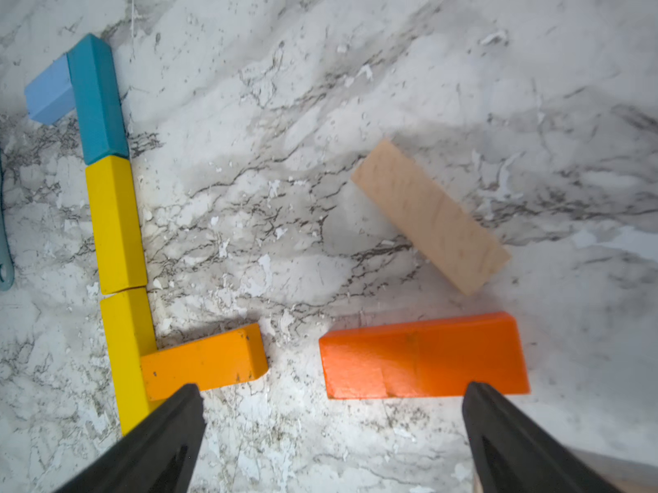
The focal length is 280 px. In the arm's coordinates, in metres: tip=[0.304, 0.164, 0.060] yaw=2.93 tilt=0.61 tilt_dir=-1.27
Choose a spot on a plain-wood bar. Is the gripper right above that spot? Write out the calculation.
Plain-wood bar: pixel (429, 217)
Going straight down, the gripper lands at: (357, 360)
Gap right in the image: about 0.034 m
Gap up in the image: about 0.065 m
Image right, in the arm's axes = (cos(yaw), sin(yaw)) = (cos(2.93), sin(2.93)) = (-0.978, 0.210)
Image up, in the arm's axes = (-sin(yaw), cos(yaw)) = (-0.210, -0.978)
Move = gap right * image right + gap up * image up = 0.034 * (-0.978, 0.210) + 0.065 * (-0.210, -0.978) = (-0.047, -0.056) m
New position = tip + move = (0.304, 0.164) + (-0.047, -0.056) = (0.257, 0.108) m
Distance to move = sqrt((-0.047)^2 + (-0.056)^2) = 0.073 m
Lined up (within 0.02 m)? 0.073 >= 0.02, so no
